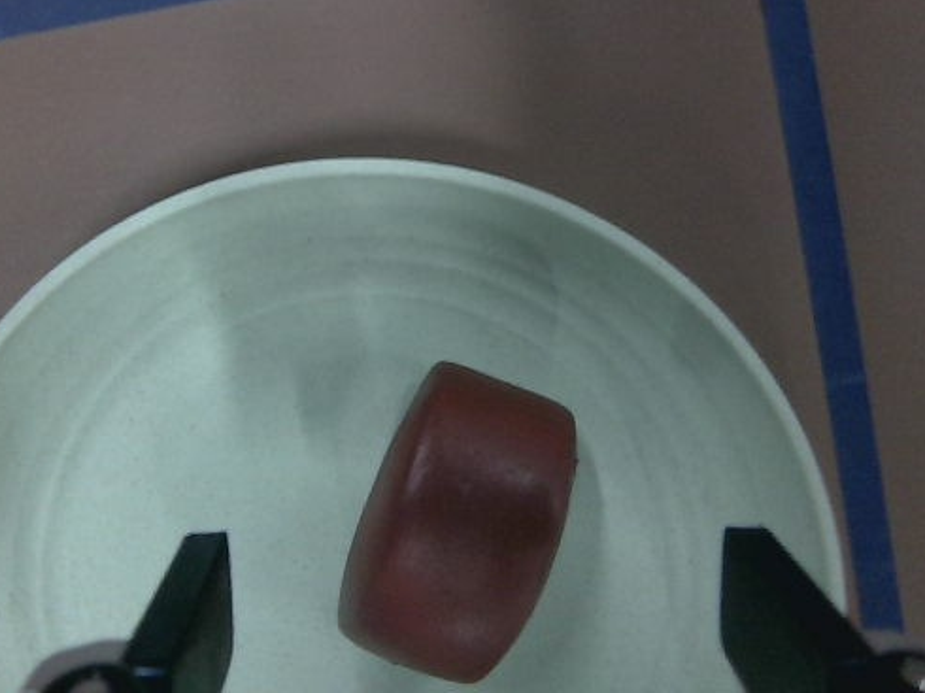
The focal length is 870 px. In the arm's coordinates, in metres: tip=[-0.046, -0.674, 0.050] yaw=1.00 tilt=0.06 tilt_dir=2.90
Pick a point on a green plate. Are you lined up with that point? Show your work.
Green plate: pixel (216, 367)
Spot straight below the gripper: (469, 541)
Gap right in the picture ≈ -0.056 m
Gap up in the picture ≈ 0.028 m
Picture right, in the arm's axes = (cos(yaw), sin(yaw)) = (cos(1.00), sin(1.00)) = (0.540, 0.841)
Picture up, in the arm's axes = (-sin(yaw), cos(yaw)) = (-0.841, 0.540)
Move = gap right × picture right + gap up × picture up = -0.056 × (0.540, 0.841) + 0.028 × (-0.841, 0.540) = (-0.054, -0.032) m
Target = tip + move = (-0.046, -0.674) + (-0.054, -0.032) = (-0.100, -0.706) m
Distance to move = √((-0.054)² + (-0.032)²) = 0.063 m
Lined up (within 0.02 m)? 0.063 ≥ 0.02, so no
